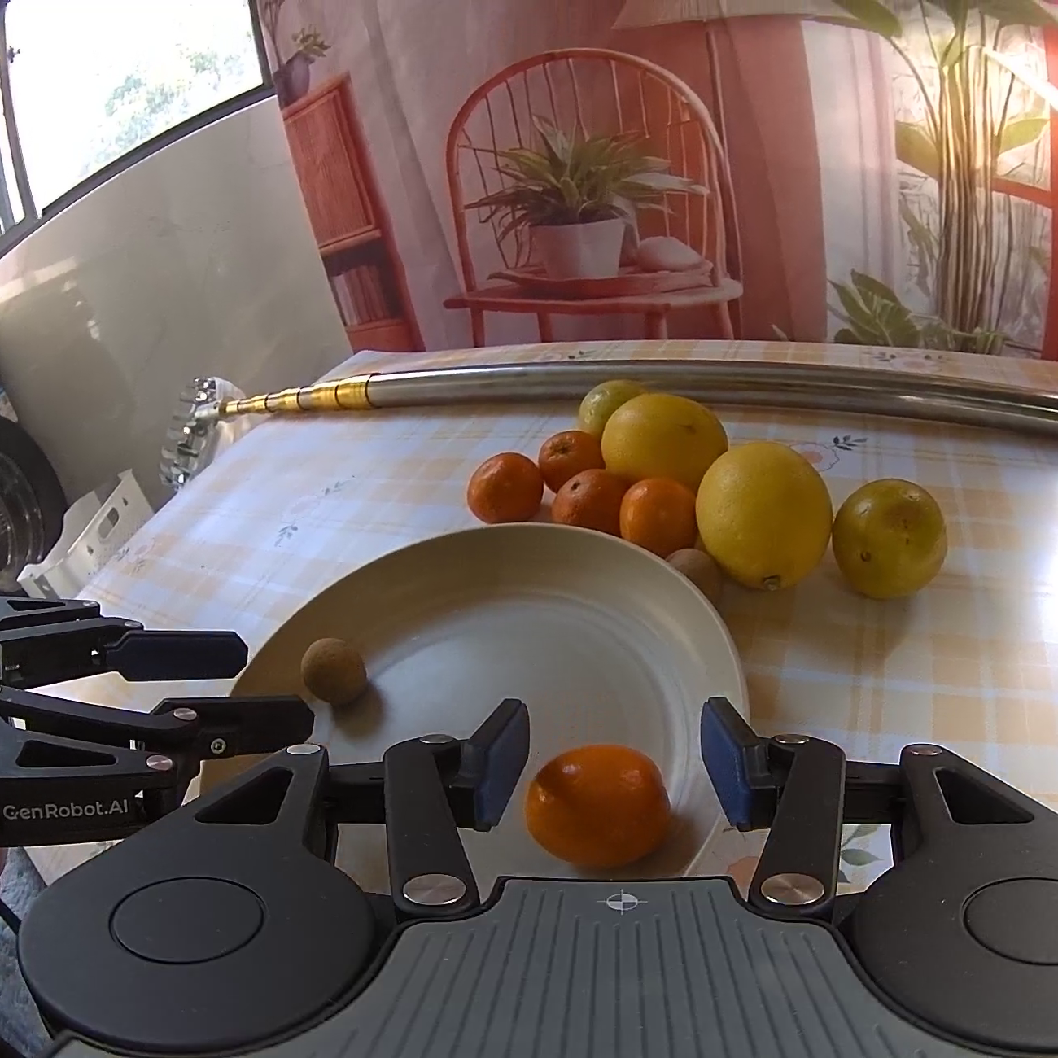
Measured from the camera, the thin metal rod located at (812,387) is 33.9 cm away.
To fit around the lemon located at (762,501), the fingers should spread 5.1 cm.
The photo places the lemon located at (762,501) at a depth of 21.7 cm.
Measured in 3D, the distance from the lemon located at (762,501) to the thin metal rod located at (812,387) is 16.0 cm.
